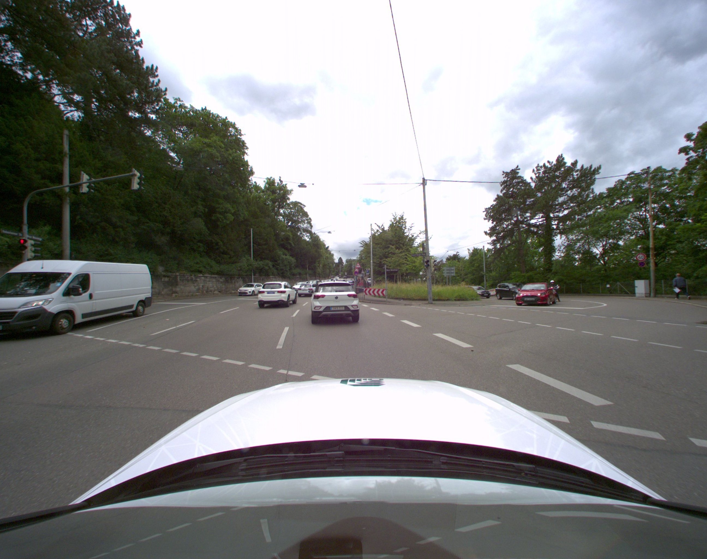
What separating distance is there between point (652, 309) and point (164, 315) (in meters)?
22.9

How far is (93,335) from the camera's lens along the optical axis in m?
8.27

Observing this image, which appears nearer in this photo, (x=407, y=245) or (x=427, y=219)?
(x=427, y=219)

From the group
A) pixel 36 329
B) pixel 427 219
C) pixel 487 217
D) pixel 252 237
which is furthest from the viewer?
pixel 252 237

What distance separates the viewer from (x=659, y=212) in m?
23.2

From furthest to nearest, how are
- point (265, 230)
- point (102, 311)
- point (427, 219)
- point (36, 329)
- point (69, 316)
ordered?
1. point (265, 230)
2. point (427, 219)
3. point (102, 311)
4. point (69, 316)
5. point (36, 329)

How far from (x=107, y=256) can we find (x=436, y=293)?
23.9 metres

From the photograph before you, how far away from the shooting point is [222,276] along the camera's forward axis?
102 feet

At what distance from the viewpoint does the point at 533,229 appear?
35942 mm

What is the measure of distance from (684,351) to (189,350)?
10.3m

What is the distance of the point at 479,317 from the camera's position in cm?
1058

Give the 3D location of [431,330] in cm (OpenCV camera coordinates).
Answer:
(218, 154, 791)

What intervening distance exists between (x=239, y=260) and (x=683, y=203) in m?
44.6

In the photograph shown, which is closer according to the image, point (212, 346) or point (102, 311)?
point (212, 346)

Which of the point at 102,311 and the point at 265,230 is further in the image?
the point at 265,230

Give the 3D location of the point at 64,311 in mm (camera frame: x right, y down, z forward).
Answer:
(-9407, 1068, 8463)

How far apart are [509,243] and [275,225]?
1603 inches

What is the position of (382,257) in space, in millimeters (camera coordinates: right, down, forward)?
(3410, -2852, 37648)

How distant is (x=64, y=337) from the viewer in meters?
8.01

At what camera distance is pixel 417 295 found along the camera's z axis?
69.4 feet

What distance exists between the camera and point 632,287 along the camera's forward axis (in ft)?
81.8

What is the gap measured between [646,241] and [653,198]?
362cm

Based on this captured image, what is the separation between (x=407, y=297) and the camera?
21.2 metres
